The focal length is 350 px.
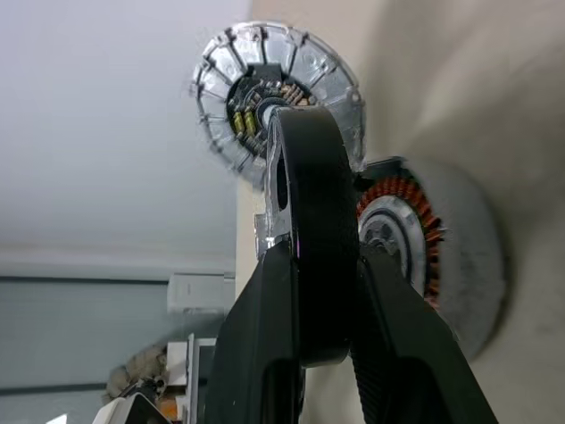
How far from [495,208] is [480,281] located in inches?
1.06

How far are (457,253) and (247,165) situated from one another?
0.330 ft

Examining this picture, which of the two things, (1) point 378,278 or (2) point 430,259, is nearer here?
(1) point 378,278

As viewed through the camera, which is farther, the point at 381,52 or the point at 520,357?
the point at 381,52

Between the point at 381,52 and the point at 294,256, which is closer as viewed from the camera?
the point at 294,256

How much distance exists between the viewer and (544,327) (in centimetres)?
10.7

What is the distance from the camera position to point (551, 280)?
10.5 centimetres

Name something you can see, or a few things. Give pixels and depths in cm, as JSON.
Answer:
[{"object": "rotor", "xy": [311, 203], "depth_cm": 7.4}]

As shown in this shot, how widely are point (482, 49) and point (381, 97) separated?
0.07m

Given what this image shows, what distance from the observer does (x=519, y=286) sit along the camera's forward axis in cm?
11.4

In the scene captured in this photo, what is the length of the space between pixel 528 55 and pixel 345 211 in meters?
0.09

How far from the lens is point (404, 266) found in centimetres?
13.4

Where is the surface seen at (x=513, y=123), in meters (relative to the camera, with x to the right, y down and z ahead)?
(0.079, -0.030, 0.120)

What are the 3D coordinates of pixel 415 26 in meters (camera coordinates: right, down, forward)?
(0.065, -0.091, 0.172)

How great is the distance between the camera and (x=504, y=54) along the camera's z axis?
124mm

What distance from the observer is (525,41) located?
117mm

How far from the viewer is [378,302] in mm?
67

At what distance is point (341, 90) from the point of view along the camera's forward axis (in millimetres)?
146
